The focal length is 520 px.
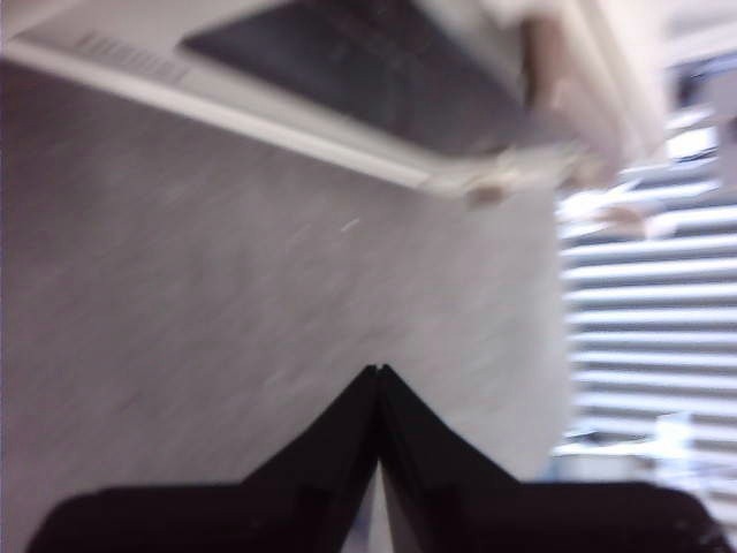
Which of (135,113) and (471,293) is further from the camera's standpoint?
(471,293)

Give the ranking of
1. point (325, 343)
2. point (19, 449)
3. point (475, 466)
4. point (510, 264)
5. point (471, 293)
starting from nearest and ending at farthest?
point (475, 466), point (19, 449), point (325, 343), point (471, 293), point (510, 264)

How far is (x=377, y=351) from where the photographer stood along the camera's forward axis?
41.5cm

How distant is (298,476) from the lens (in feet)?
0.265

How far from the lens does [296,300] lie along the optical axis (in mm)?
336

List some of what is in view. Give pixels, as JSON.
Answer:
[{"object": "oven", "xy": [380, 104]}]

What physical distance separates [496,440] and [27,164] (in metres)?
0.565

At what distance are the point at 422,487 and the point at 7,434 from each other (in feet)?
0.631

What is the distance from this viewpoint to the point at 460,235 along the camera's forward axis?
22.43 inches

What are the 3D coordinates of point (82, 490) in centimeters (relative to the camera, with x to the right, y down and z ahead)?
(-12.4, 9.0, 22.1)

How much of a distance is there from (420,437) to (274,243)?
24.6 centimetres

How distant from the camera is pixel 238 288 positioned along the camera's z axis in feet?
0.974

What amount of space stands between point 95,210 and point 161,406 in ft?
0.316

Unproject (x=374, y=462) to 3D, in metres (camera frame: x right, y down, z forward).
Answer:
(0.000, 0.041, 0.115)

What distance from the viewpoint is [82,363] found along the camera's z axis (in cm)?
22.2

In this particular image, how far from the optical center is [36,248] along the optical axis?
0.684ft

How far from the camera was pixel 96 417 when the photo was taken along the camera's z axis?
0.226 m
